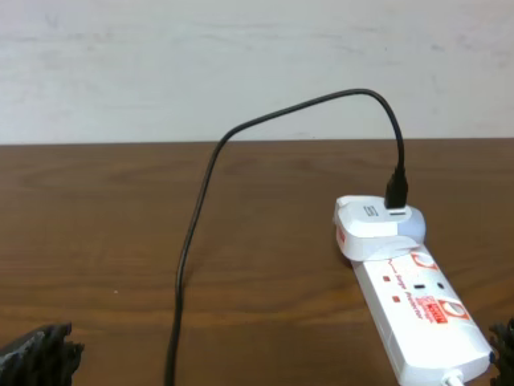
Width-wise, the narrow white red-marked power strip comes in at 6.4 cm.
In this image, the depth of the narrow white red-marked power strip is roughly 27.9 cm.
